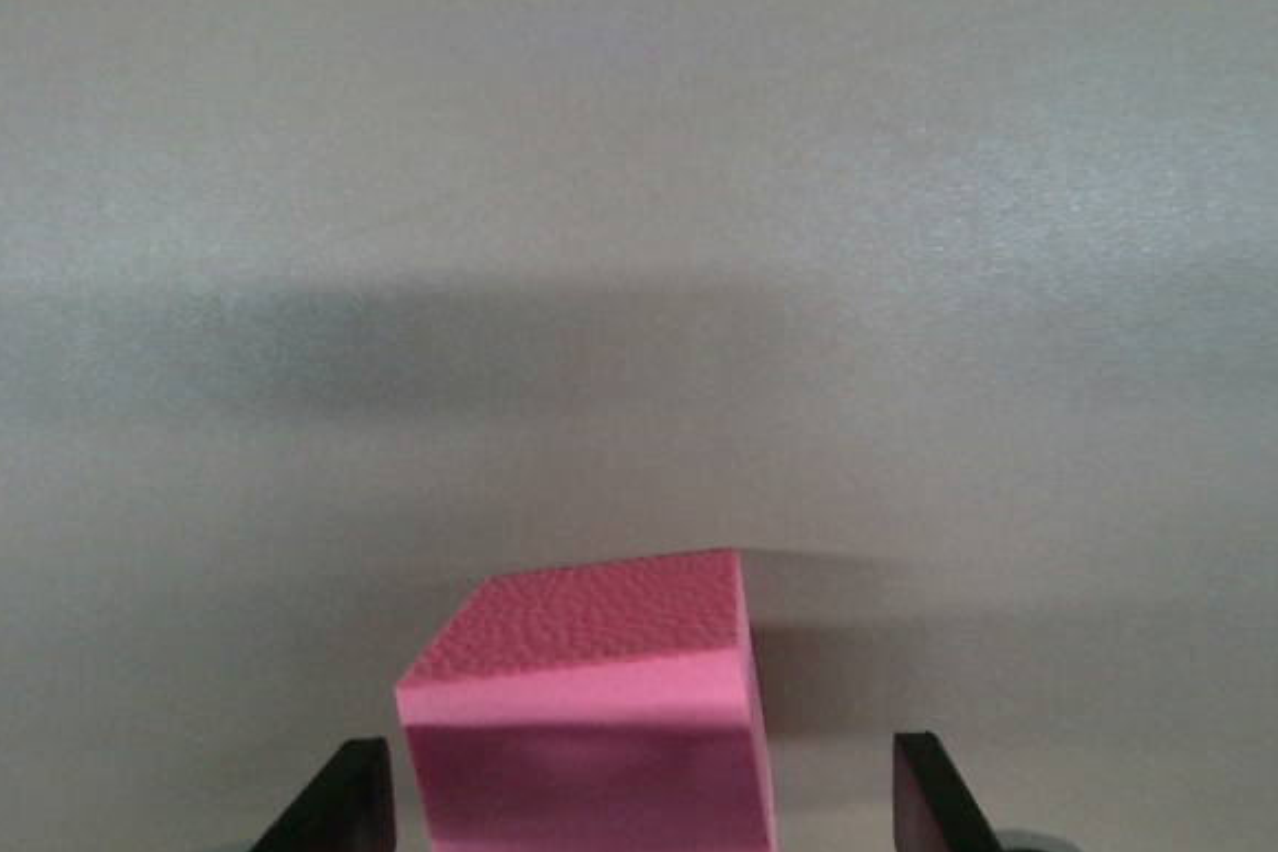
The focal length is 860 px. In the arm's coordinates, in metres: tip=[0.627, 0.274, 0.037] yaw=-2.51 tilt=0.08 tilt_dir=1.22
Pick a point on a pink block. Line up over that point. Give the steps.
Pink block: pixel (580, 710)
Going straight down, the gripper lands at: (645, 747)
Gap right in the picture ≈ -0.007 m
Gap up in the picture ≈ 0.020 m
Picture right, in the arm's axes = (cos(yaw), sin(yaw)) = (cos(-2.51), sin(-2.51)) = (-0.807, -0.590)
Picture up, in the arm's axes = (-sin(yaw), cos(yaw)) = (0.590, -0.807)
Move = gap right × picture right + gap up × picture up = -0.007 × (-0.807, -0.590) + 0.020 × (0.590, -0.807) = (0.017, -0.012) m
New position = tip + move = (0.627, 0.274) + (0.017, -0.012) = (0.644, 0.262) m
Distance to move = √(0.017² + (-0.012)²) = 0.021 m
Lined up already (within 0.02 m)? 0.021 ≥ 0.02, so no
